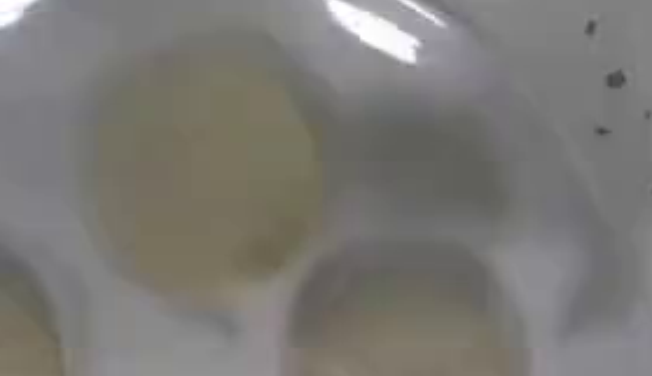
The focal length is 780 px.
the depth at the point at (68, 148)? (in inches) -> 10.8
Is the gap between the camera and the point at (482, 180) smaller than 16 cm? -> Nope.
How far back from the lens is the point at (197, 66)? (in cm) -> 28.2
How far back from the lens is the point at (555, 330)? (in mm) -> 278
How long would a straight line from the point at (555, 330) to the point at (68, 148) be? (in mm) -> 185
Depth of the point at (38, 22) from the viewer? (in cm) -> 27.5
